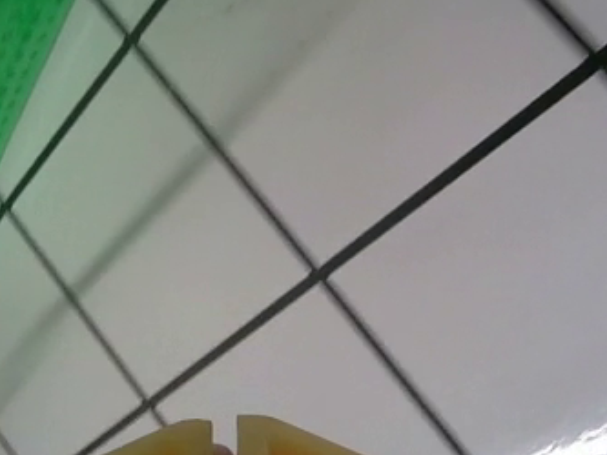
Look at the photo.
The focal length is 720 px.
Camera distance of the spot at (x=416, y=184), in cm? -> 20.9 cm
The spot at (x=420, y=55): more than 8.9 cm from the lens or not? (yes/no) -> yes
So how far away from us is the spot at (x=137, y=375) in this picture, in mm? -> 280 mm
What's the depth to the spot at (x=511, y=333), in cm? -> 21.1 cm
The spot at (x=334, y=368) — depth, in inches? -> 9.4 in
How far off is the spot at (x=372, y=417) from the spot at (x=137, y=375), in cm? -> 9.6 cm
